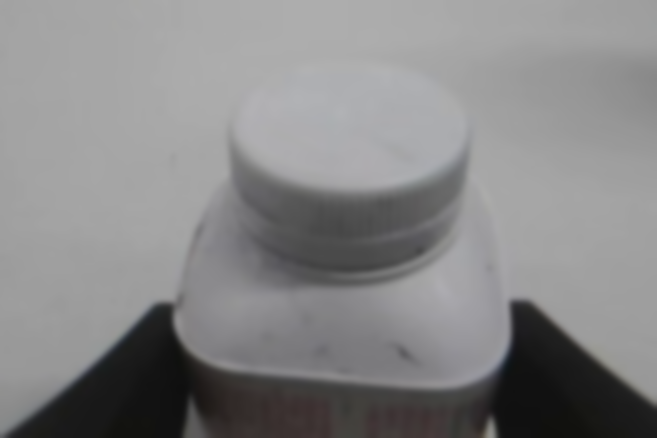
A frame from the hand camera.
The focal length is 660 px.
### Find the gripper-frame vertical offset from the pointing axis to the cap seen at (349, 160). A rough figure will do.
Up 4 cm

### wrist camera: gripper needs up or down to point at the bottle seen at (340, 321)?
Up

